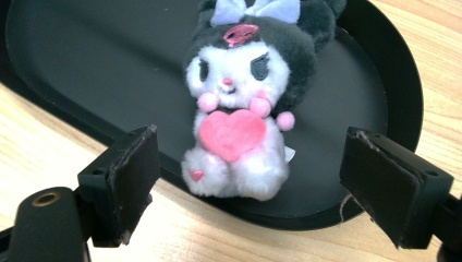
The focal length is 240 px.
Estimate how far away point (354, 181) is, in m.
0.09
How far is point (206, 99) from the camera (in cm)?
12.4
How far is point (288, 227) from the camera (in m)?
0.13
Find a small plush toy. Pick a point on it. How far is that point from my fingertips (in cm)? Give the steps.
Where the fingertips would meet: pixel (249, 144), depth ≈ 11.2 cm
Small plush toy: pixel (258, 42), depth ≈ 12.0 cm
Forward = object depth - fingertip depth = 12.0 - 11.2 = 0.8 cm
Right of the fingertips ≈ 0.6 cm
Down from the fingertips ≈ -5.2 cm
Straight-line distance = √(forward² + right² + down²) = √(0.8² + 0.6² + (-5.2)²) = 5.3 cm
